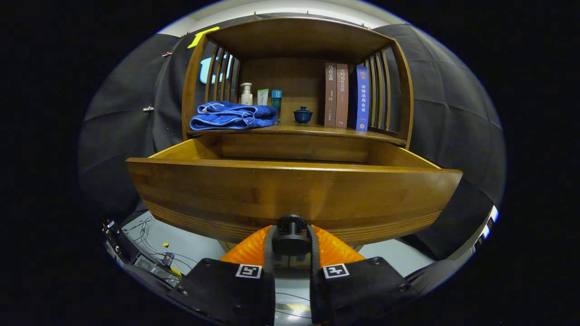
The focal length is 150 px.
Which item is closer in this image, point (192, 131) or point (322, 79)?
point (192, 131)

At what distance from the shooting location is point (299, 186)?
128mm

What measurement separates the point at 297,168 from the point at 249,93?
49.4 centimetres

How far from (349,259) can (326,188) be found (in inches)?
2.86

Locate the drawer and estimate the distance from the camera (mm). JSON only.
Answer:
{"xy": [290, 192], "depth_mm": 131}

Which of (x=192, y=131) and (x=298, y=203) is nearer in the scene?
(x=298, y=203)

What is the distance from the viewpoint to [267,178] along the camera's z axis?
125 millimetres

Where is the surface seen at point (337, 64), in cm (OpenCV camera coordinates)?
(14.3, -39.8, 35.2)

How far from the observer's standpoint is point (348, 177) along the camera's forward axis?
0.12 meters

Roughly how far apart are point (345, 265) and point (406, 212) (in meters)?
0.14

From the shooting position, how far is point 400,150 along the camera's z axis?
269mm

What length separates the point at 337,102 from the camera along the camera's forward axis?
1.354 ft

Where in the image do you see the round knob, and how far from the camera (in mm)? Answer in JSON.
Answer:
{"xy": [291, 225], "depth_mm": 130}

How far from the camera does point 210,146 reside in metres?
0.36

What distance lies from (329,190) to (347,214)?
0.04 metres

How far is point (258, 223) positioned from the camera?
0.14m

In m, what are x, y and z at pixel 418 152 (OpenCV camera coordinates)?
(0.712, -0.108, 0.624)

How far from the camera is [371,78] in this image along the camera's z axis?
1.232ft

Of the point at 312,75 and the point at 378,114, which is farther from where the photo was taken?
the point at 312,75
